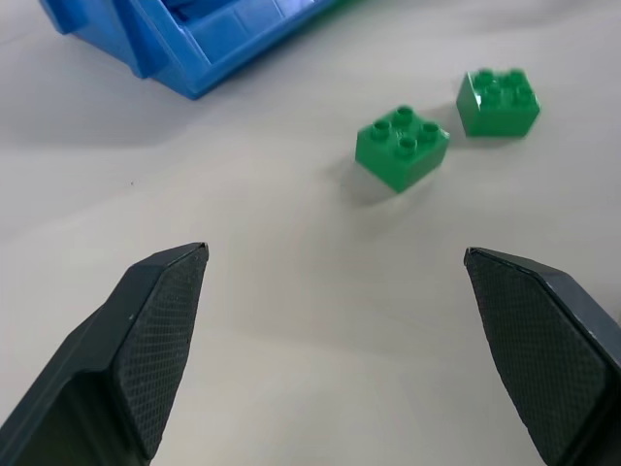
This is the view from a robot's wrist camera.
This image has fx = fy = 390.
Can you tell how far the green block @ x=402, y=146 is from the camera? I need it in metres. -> 0.181 m
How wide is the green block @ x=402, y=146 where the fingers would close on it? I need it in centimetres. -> 3.8 cm
